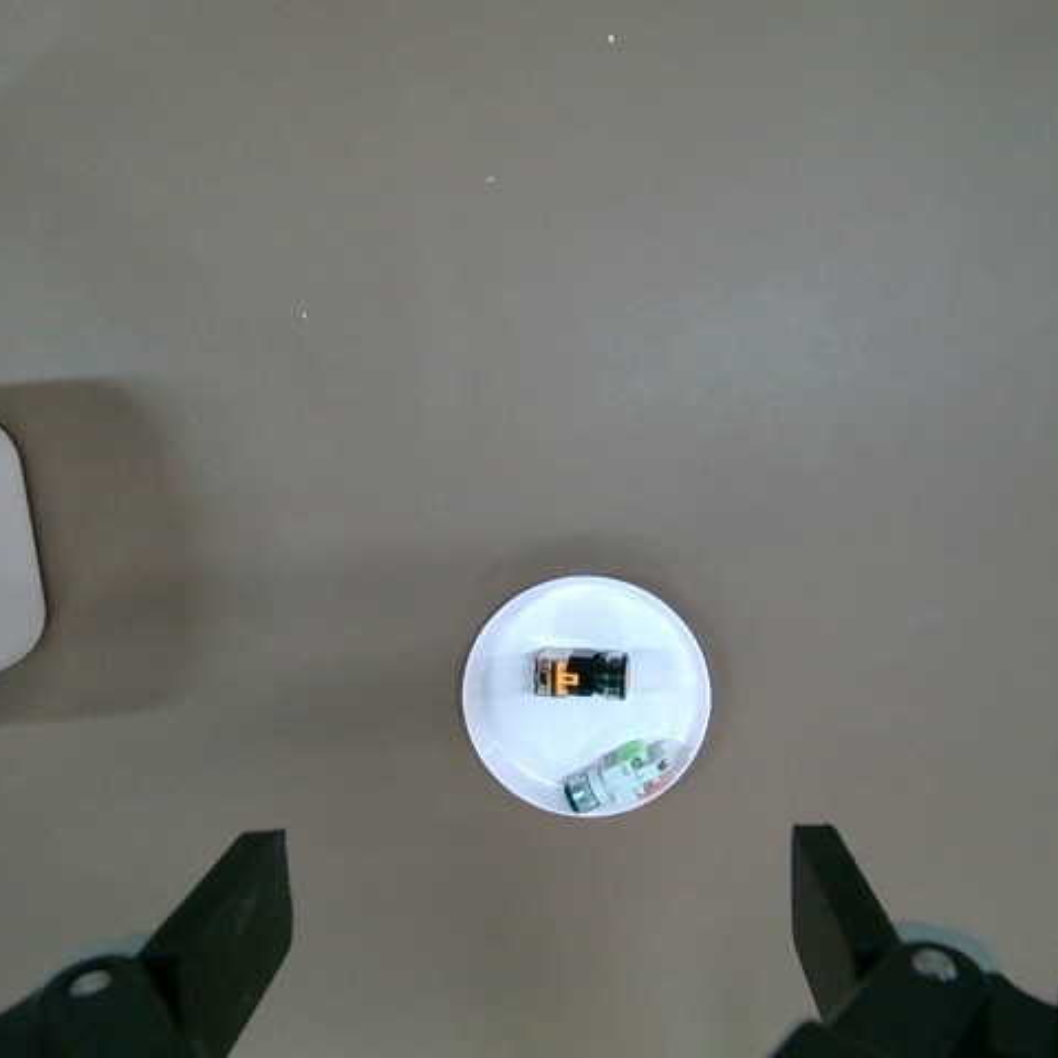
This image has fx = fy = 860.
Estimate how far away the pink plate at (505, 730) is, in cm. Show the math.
Physical size: about 18.6 cm
Opposite edges: (461, 696), (710, 696)
Size in the image = 710 - 461 = 249 px
Depth = focal length * physical size / size in the image = 860 * 18.6 / 249 = 64.2 cm
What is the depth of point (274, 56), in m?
0.600
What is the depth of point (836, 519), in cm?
63.0
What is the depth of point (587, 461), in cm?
63.0
